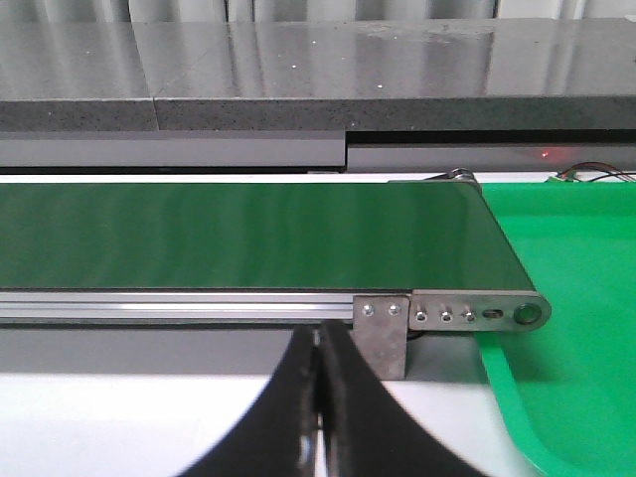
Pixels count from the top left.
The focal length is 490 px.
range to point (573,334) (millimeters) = 351
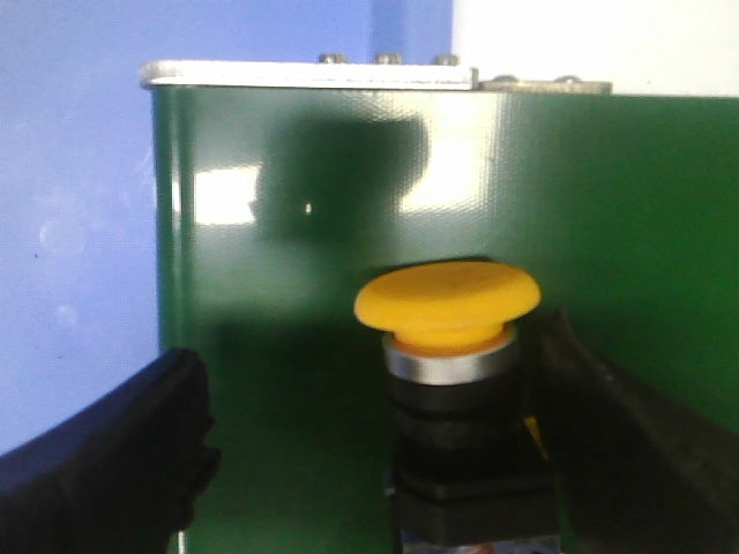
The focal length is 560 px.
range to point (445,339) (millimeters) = 118
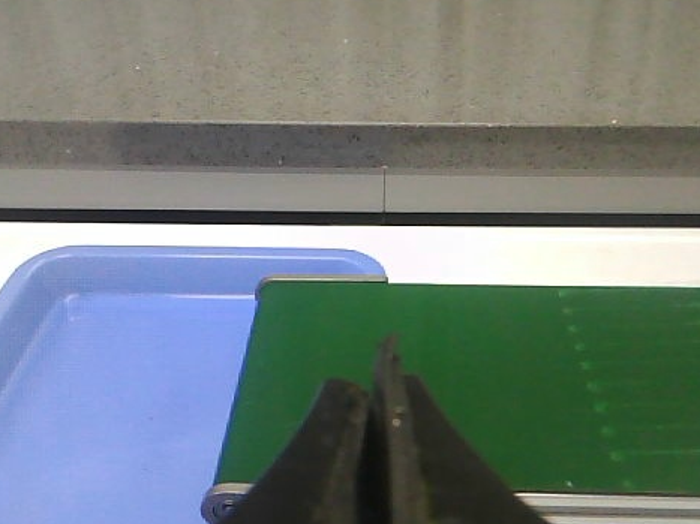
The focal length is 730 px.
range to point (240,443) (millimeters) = 344
